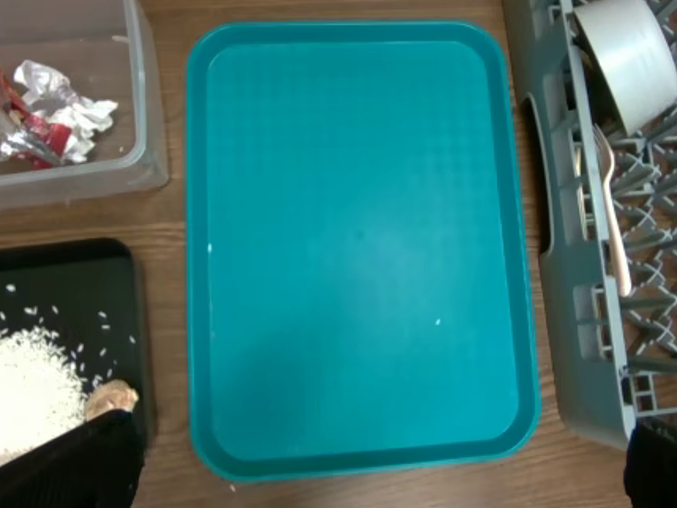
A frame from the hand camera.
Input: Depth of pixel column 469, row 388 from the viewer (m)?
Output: about 0.454 m
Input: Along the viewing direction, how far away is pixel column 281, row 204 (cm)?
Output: about 48.0 cm
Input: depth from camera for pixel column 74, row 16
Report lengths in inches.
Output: about 18.8 in
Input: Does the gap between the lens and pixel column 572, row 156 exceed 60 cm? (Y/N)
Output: N
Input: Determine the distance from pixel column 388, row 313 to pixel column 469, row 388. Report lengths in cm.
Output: about 10.0 cm
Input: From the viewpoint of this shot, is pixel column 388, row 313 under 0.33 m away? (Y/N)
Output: N
